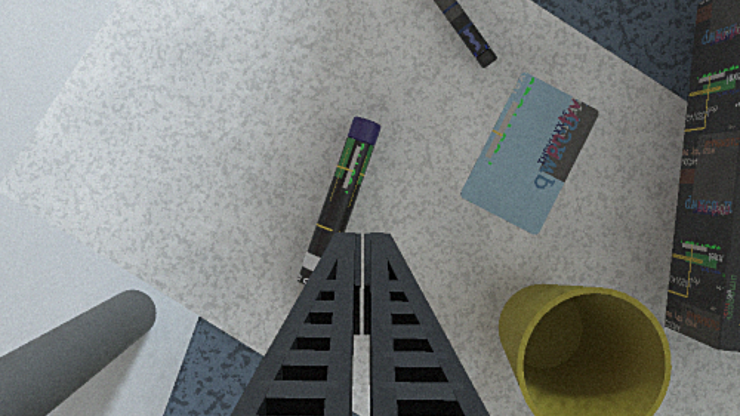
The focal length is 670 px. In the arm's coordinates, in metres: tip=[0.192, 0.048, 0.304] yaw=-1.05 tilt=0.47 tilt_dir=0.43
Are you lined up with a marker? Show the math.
Marker: pixel (341, 191)
Going straight down, the gripper lands at: (343, 207)
Error right in the image ≈ -0.002 m
Error up in the image ≈ 0.008 m
Image right, in the arm's axes = (cos(yaw), sin(yaw)) = (cos(-1.05), sin(-1.05)) = (0.498, -0.867)
Image up, in the arm's axes = (-sin(yaw), cos(yaw)) = (0.867, 0.498)
Move = error right × image right + error up × image up = -0.002 × (0.498, -0.867) + 0.008 × (0.867, 0.498) = (0.006, 0.006) m
Goal = tip + move = (0.192, 0.048) + (0.006, 0.006) = (0.198, 0.054) m
Distance to move = √(0.006² + 0.006²) = 0.008 m
Lined up (within 0.02 m)? 0.008 < 0.02, so yes
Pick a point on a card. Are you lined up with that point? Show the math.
Card: pixel (529, 153)
Going straight down, the gripper lands at: (343, 207)
Error right in the image ≈ 0.113 m
Error up in the image ≈ 0.033 m
Image right, in the arm's axes = (cos(yaw), sin(yaw)) = (cos(-1.05), sin(-1.05)) = (0.498, -0.867)
Image up, in the arm's axes = (-sin(yaw), cos(yaw)) = (0.867, 0.498)
Move = error right × image right + error up × image up = 0.113 × (0.498, -0.867) + 0.033 × (0.867, 0.498) = (0.085, -0.082) m
Goal = tip + move = (0.192, 0.048) + (0.085, -0.082) = (0.277, -0.034) m
Distance to move = √(0.085² + (-0.082)²) = 0.118 m
Lined up (within 0.02 m)? 0.118 ≥ 0.02, so no
